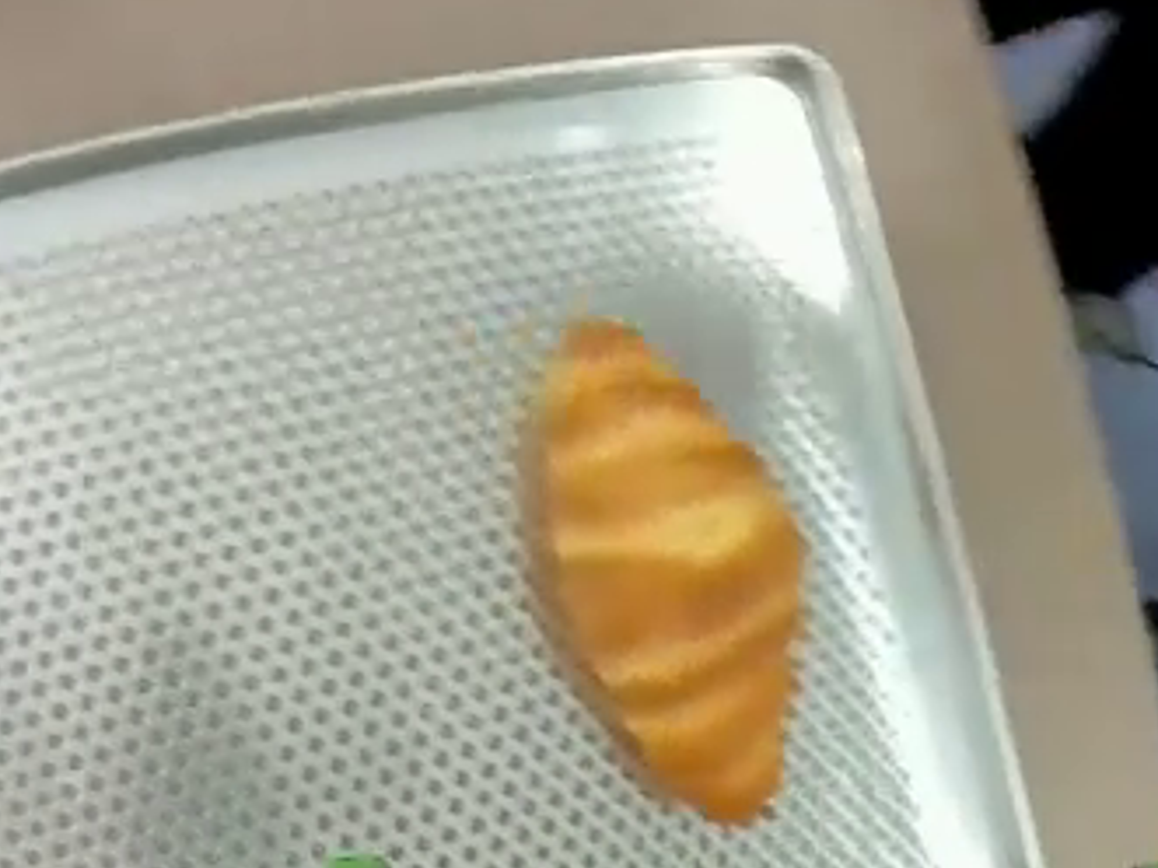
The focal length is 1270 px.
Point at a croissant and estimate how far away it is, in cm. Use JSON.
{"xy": [666, 544], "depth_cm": 32.6}
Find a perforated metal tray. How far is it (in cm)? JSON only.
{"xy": [82, 544], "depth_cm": 30.4}
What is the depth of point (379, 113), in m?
0.34
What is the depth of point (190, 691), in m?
0.31
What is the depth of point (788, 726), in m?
0.39
